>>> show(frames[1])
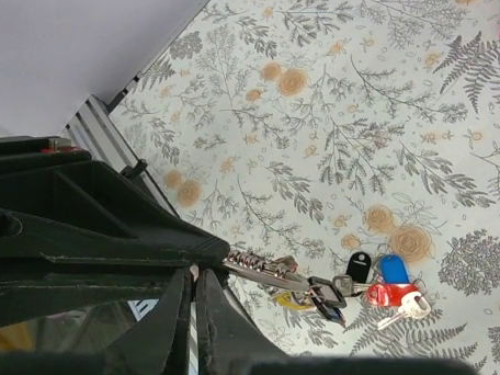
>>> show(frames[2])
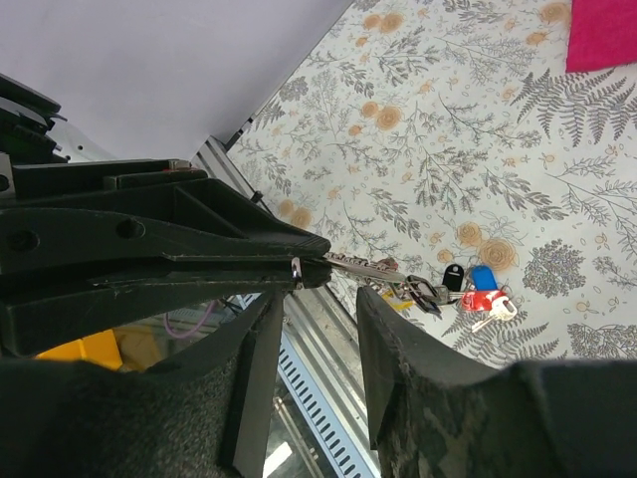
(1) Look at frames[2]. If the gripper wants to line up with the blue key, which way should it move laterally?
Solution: right
